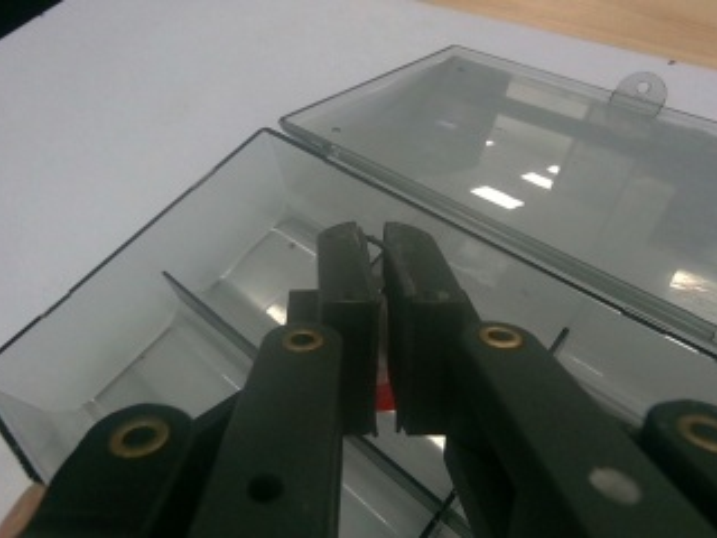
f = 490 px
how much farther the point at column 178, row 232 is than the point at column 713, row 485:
11.4 cm
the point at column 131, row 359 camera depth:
17.8 cm
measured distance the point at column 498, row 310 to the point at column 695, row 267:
6.8 cm
